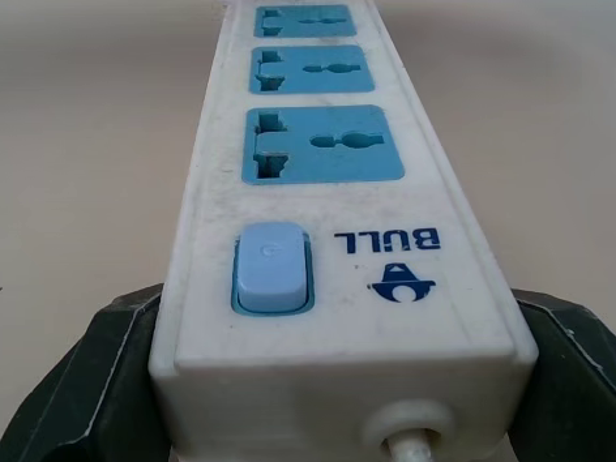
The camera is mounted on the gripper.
Tell me how far it is between the blue switch at pixel (269, 266) and pixel (410, 197).
Roughly 0.033 m
Does pixel (279, 106) or the blue switch at pixel (269, 266) sit farther from the camera?
Pixel (279, 106)
What's the range from the camera to pixel (256, 397)?
Roughly 0.071 m
Tell me the distance between the camera and pixel (428, 359).
Roughly 0.069 m
I want to know how far pixel (279, 106) is from pixel (118, 325).
Roughly 0.071 m
Which of these is closer to the viewer: pixel (371, 86) or pixel (118, 325)?
Pixel (118, 325)
Report the depth value at pixel (410, 197).
Roughly 0.095 m
